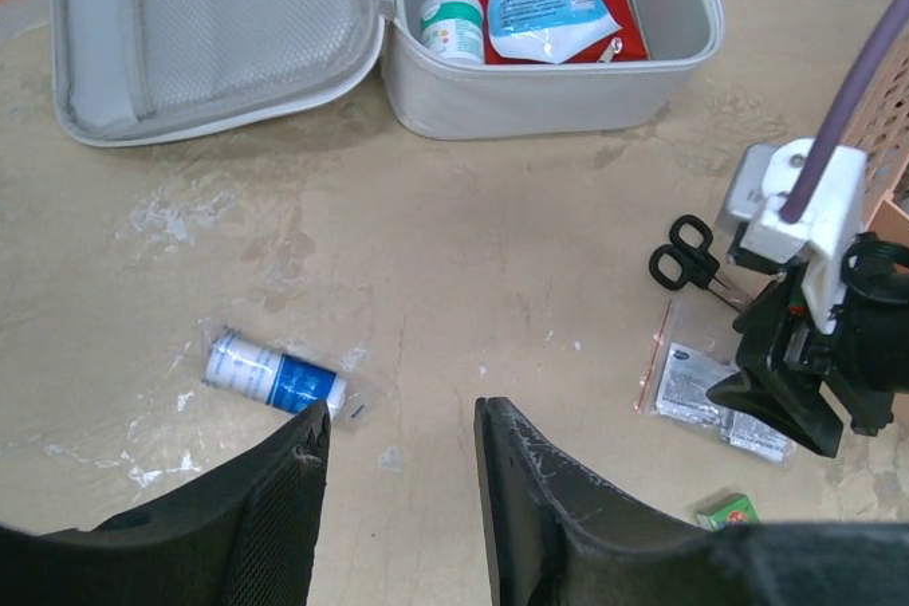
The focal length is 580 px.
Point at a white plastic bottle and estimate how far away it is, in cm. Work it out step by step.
Position in the image: (449, 19)
Edges: (421, 24), (481, 24)
Size in pixels = 481 - 421 = 60 px
True size ~ 4.1 cm
Distance from the camera = focal length * true size / size in pixels = 580 * 4.1 / 60 = 39.6 cm
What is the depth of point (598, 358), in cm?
40.9
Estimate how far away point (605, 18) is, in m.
0.414
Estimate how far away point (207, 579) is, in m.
0.062
